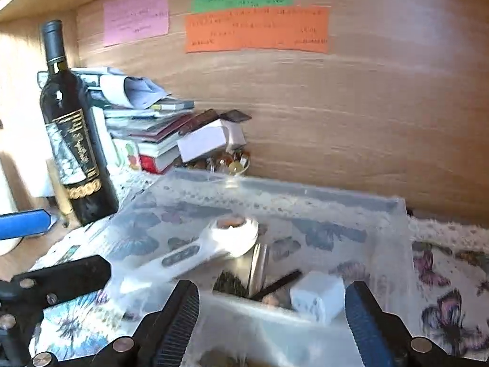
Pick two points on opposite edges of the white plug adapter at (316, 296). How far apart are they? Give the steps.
Real size ≈ 4.0 cm
Opposite edges: (311, 319), (323, 272)
Size in the image = √((323 − 311)² + (319 − 272)²) = 49 px
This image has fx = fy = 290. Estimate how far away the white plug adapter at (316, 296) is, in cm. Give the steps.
Distance = focal length × real size / size in the image = 290 × 4.0 / 49 = 23.7 cm
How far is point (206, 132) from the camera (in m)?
0.363
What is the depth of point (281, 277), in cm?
28.3
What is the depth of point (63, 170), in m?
0.308
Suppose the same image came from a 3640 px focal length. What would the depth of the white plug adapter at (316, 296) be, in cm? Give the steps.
Distance = focal length × real size / size in the image = 3640 × 4.0 / 49 = 297.1 cm
